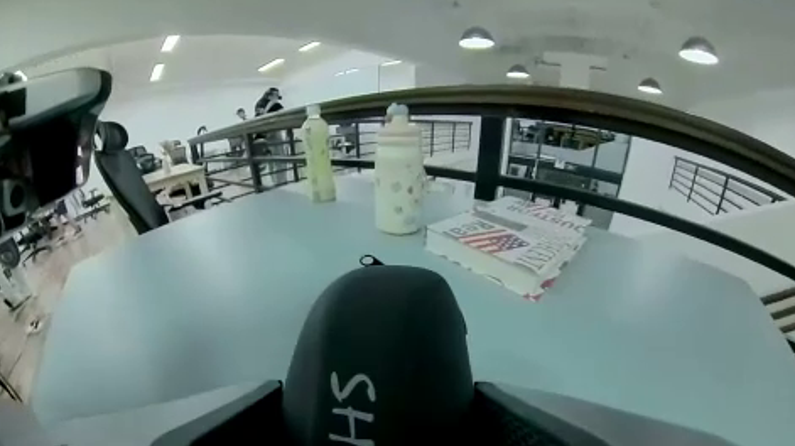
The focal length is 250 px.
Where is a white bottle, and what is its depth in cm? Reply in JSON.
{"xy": [397, 193], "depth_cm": 38.6}
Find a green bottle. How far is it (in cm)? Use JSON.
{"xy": [318, 154], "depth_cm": 55.5}
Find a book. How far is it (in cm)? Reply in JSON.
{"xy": [513, 240], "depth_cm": 31.2}
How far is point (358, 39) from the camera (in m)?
3.516
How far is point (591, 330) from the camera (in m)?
0.213
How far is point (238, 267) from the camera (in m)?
0.359
